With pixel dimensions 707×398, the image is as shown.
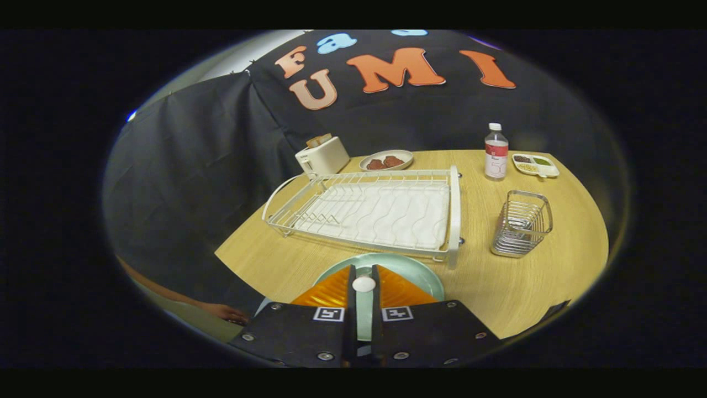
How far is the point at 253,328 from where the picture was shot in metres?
0.051

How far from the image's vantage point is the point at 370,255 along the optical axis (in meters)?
0.240

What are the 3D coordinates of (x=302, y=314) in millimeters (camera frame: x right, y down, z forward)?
(-28, 49, 68)

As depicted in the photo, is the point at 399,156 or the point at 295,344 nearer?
the point at 295,344

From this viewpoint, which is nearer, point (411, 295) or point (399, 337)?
point (399, 337)

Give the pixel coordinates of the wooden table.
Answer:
(553, 287)

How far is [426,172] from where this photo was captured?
0.308 metres

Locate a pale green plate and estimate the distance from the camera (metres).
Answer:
(421, 275), 0.203 metres

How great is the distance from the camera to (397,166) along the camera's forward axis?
423 millimetres

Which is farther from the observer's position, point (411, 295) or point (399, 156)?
point (399, 156)

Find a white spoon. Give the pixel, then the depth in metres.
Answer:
[364, 284], 0.106 metres

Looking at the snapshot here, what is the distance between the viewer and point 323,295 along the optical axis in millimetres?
95

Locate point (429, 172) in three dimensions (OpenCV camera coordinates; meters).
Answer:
(0.167, -0.111, 0.305)

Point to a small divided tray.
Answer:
(536, 163)

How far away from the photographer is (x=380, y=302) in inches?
3.36

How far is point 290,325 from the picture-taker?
0.059 meters

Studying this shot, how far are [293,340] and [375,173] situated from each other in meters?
0.379

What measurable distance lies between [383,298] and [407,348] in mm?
44

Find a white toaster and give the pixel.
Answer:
(322, 155)

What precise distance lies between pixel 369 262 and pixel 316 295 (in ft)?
0.497

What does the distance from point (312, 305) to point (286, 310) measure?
1.9 centimetres

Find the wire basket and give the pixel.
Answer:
(521, 224)

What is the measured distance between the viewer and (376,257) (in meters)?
0.238
